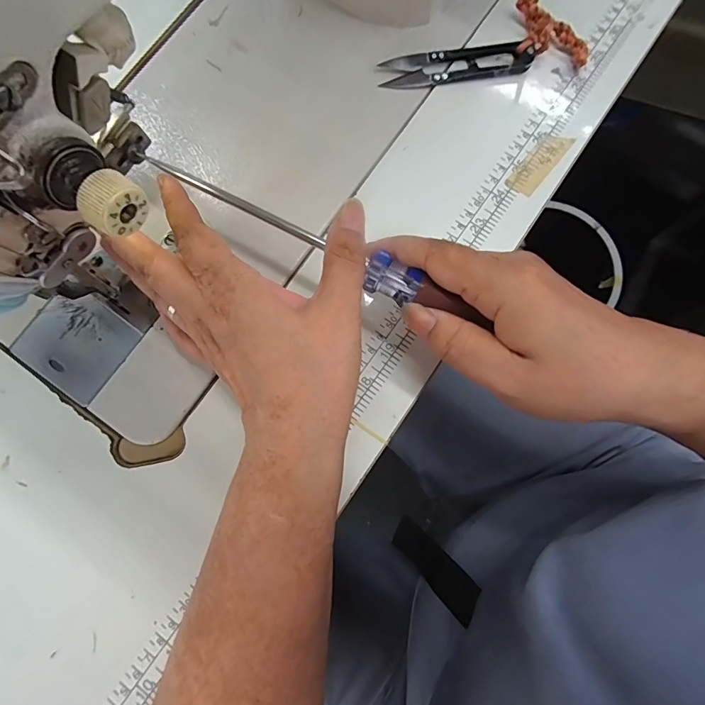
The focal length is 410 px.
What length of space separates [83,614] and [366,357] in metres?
0.213

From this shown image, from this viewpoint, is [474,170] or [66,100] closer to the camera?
[66,100]

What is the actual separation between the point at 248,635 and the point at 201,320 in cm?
13.9

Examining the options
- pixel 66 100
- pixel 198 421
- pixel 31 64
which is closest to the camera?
pixel 31 64

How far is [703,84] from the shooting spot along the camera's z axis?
0.706m

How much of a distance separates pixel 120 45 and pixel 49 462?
0.220m

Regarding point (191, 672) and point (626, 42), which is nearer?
point (191, 672)

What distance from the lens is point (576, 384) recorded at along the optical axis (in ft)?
0.590

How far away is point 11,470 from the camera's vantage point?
0.245 m

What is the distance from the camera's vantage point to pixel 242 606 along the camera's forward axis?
0.557ft

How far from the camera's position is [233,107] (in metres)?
0.292

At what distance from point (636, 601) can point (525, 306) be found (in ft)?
0.469

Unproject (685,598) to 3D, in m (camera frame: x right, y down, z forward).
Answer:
(0.142, 0.105, 0.177)

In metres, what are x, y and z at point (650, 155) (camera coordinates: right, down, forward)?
(0.594, -0.393, 0.827)

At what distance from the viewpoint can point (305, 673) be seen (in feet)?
0.599

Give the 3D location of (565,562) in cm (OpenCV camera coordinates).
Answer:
(11.4, 11.2, 22.2)

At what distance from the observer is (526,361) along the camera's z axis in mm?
182

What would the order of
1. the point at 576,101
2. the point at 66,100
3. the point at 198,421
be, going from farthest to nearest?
the point at 576,101, the point at 198,421, the point at 66,100

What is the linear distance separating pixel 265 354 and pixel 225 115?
0.204m

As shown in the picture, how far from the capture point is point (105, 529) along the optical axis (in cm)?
23.7

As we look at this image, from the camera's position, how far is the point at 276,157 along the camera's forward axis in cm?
28.9

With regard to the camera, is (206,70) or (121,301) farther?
(206,70)

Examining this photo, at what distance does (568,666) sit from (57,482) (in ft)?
0.921
